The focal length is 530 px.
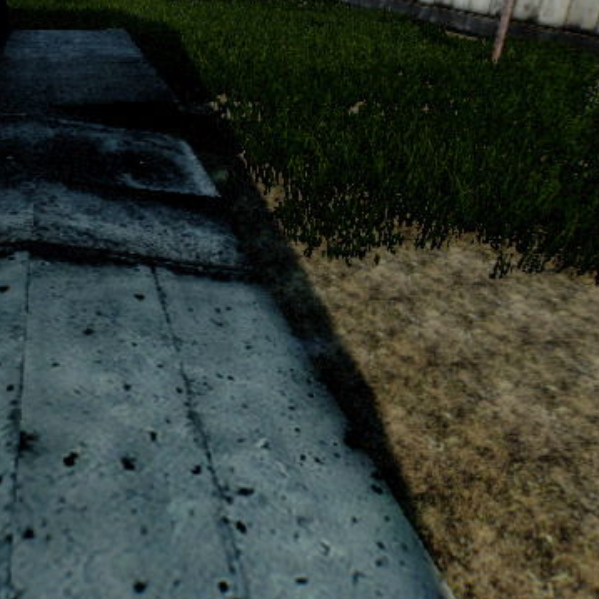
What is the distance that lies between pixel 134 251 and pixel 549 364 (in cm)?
388

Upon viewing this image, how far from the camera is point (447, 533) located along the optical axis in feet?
11.3

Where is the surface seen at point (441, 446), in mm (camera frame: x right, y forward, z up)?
(985, 3980, -1016)

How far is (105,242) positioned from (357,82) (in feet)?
27.0

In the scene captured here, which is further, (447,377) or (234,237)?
(234,237)

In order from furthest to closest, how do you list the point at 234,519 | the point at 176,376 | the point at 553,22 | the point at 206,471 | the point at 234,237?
the point at 553,22, the point at 234,237, the point at 176,376, the point at 206,471, the point at 234,519

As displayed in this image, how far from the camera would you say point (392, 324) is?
5.10 meters

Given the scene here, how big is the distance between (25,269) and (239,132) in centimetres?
550

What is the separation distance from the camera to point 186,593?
8.36 ft

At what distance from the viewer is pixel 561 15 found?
57.8 ft

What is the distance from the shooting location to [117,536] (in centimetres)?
263

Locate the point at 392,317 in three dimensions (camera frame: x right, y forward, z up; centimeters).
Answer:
(87, 519, -15)

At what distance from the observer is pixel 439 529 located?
3.46 m

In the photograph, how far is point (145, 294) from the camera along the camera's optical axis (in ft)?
14.7

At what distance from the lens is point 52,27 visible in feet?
54.1

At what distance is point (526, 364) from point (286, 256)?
261 cm

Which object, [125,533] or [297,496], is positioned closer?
[125,533]

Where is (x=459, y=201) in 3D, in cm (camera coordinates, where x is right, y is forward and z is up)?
(187, 638, 119)

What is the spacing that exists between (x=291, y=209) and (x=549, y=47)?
14.6 metres

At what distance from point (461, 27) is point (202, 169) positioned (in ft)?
62.5

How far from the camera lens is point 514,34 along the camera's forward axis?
19.4 metres

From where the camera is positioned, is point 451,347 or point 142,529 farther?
point 451,347

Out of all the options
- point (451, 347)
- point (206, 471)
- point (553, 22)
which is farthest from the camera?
point (553, 22)
